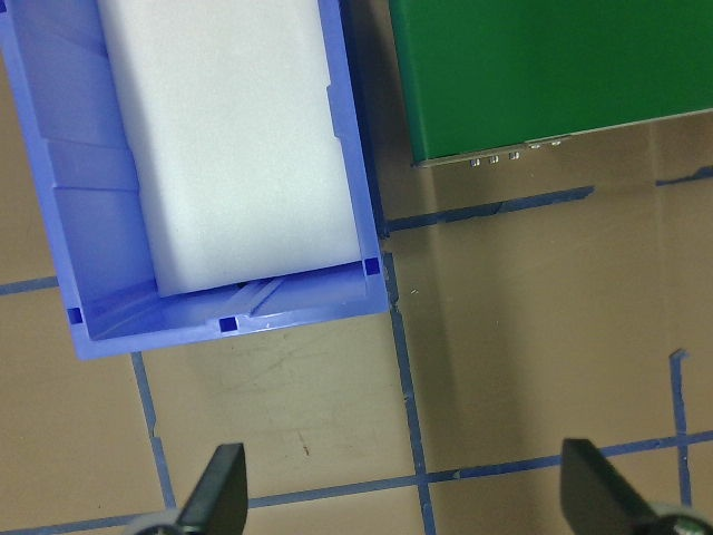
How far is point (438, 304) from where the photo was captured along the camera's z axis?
457 millimetres

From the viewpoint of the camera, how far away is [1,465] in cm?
49.5

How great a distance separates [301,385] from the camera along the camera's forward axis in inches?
18.60

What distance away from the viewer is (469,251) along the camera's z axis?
0.45 m

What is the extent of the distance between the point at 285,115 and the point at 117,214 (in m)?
0.15

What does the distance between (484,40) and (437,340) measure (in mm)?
247

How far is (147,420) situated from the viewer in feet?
1.58

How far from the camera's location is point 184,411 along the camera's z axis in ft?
1.58

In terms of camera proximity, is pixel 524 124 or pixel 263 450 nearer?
pixel 524 124

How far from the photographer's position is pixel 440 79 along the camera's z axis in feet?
1.20

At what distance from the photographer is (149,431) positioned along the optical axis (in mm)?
485

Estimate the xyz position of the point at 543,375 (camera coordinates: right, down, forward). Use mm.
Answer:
(164, 96, 463)

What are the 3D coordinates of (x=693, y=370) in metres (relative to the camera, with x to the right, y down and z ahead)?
(0.296, 0.091, 0.458)

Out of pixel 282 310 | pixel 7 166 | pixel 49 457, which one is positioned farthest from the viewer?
pixel 49 457

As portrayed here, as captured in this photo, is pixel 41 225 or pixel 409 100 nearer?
pixel 409 100

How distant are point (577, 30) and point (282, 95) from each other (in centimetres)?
21.8

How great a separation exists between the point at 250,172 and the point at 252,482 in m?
0.29

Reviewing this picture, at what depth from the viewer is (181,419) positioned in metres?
0.48

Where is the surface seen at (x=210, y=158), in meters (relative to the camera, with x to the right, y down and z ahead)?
(-0.120, -0.087, 0.411)

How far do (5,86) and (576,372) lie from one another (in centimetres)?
55.9

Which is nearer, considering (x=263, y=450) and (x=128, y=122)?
(x=128, y=122)

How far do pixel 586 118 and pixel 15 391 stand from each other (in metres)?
0.55

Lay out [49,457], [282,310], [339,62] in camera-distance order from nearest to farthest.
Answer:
1. [339,62]
2. [282,310]
3. [49,457]
